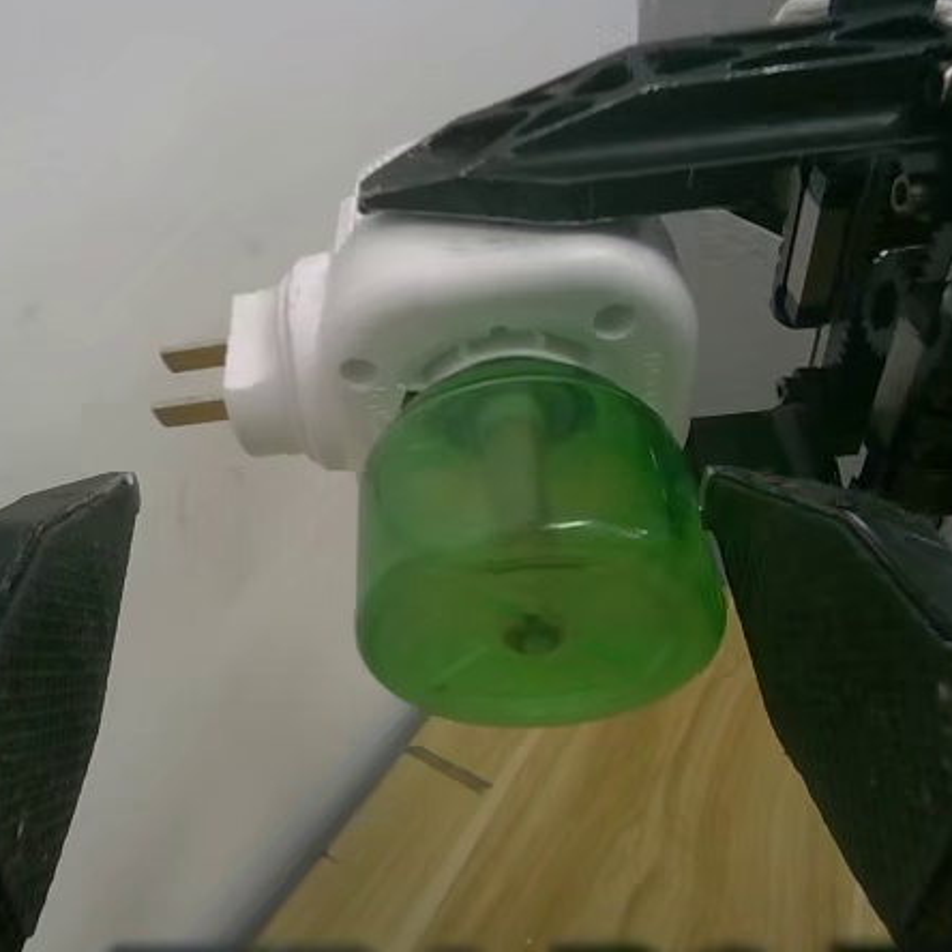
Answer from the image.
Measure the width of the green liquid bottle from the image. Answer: 39 millimetres.
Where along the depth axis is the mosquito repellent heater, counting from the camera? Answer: 101 millimetres.
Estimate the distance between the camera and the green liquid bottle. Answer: 86 millimetres.
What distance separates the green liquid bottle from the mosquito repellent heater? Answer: 29 millimetres.
